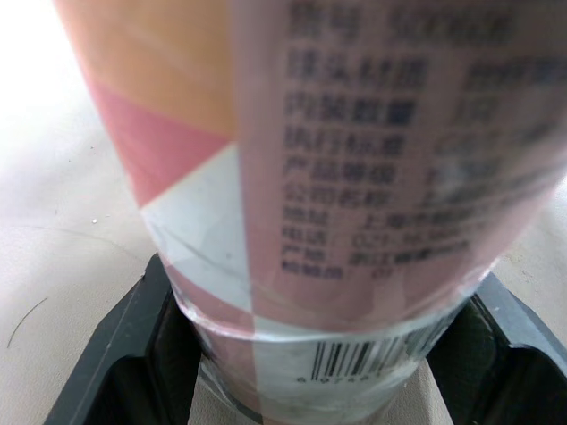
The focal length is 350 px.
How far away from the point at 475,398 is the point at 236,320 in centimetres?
4.7

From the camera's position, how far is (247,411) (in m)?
0.073

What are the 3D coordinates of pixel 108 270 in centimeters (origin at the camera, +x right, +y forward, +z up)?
(-5.4, 10.7, -1.8)

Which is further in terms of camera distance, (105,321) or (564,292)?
(564,292)

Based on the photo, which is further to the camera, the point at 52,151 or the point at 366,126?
the point at 52,151

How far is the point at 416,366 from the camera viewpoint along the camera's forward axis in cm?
7.0

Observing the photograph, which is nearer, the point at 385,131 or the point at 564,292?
the point at 385,131

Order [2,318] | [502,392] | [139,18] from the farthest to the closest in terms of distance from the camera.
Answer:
[2,318] > [502,392] > [139,18]

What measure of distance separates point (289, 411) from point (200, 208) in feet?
0.145

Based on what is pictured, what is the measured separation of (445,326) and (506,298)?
0.012 m

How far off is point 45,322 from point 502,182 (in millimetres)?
111

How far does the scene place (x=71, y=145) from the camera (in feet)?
0.482

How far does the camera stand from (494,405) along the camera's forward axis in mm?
63

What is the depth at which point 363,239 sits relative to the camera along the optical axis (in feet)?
0.152

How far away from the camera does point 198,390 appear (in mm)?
86

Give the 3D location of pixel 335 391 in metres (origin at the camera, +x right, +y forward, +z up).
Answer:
(0.009, 0.061, -0.031)

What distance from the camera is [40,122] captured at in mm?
157

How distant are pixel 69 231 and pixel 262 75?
108mm

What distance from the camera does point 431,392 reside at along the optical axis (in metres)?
0.083

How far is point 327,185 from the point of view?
1.65 inches

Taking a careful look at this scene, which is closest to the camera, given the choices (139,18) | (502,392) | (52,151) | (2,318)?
(139,18)

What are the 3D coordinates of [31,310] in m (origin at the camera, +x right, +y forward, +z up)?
(-0.070, 0.097, -0.027)

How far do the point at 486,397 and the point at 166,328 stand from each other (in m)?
0.059
